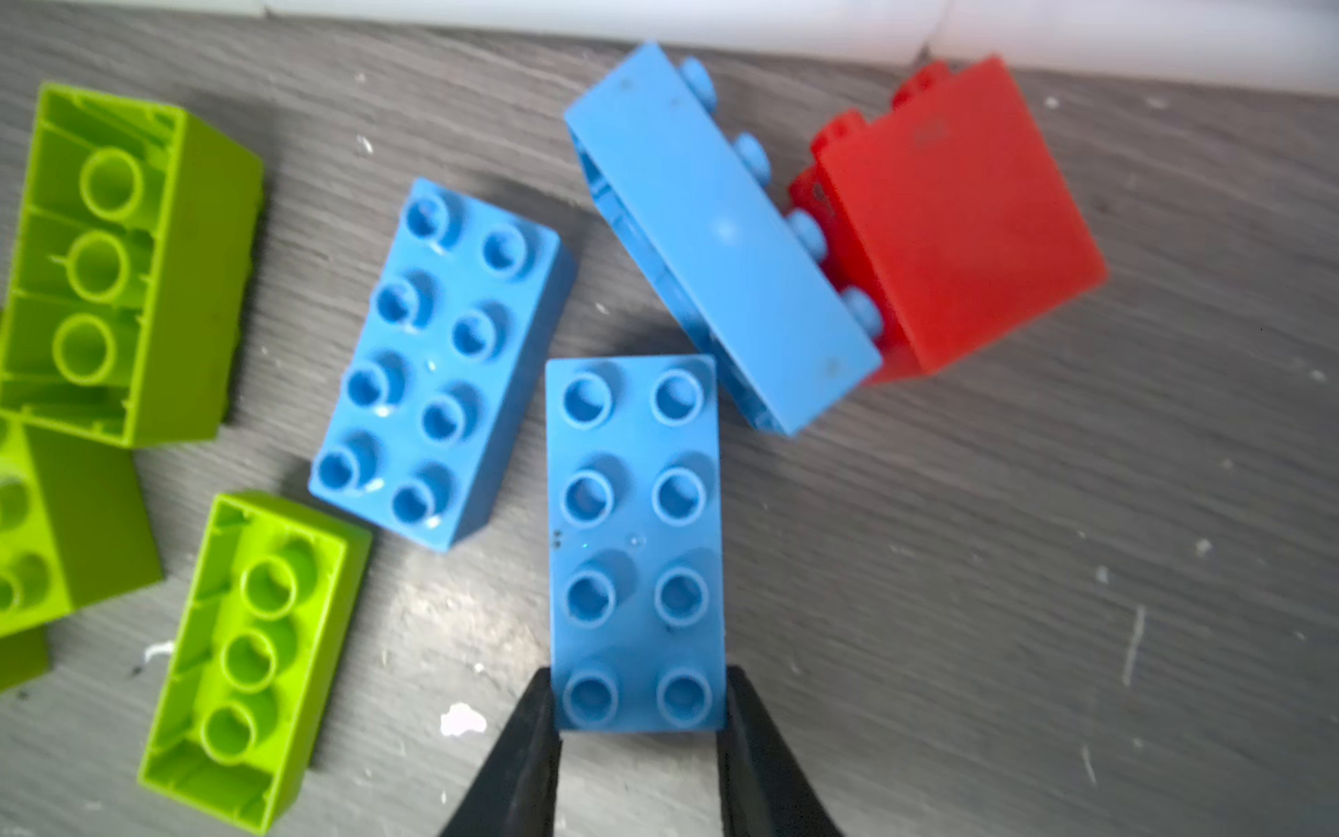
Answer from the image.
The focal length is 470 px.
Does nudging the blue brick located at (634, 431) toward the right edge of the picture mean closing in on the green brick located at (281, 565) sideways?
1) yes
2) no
2
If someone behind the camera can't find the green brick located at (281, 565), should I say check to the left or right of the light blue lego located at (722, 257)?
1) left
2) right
1
